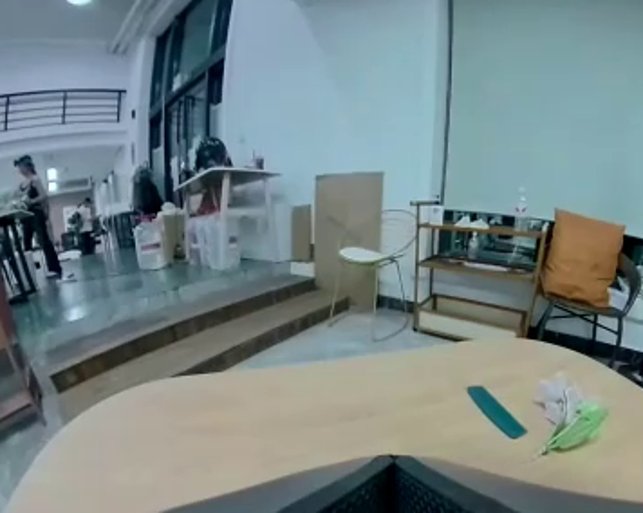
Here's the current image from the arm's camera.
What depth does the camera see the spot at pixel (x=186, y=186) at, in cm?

249.1 cm

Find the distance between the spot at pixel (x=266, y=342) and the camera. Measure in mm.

1435 mm

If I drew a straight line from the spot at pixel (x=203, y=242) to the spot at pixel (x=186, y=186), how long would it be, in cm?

54.7 cm

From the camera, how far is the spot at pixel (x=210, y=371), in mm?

1182 mm

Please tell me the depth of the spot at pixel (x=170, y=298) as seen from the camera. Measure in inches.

66.4 in

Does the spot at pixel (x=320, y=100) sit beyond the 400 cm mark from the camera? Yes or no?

no

